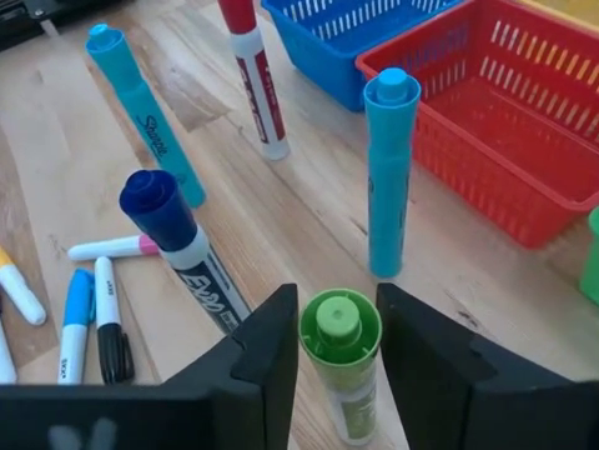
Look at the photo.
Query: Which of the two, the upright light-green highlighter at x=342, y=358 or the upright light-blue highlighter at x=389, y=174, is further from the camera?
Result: the upright light-blue highlighter
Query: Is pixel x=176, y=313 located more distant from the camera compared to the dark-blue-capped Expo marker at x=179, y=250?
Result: yes
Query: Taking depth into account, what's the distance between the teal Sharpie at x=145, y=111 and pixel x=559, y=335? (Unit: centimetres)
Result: 23.4 centimetres
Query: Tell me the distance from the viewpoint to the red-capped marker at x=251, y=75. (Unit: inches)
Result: 9.1 inches
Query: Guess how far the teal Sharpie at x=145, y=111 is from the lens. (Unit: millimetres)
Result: 211 millimetres
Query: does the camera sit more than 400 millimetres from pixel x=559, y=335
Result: no
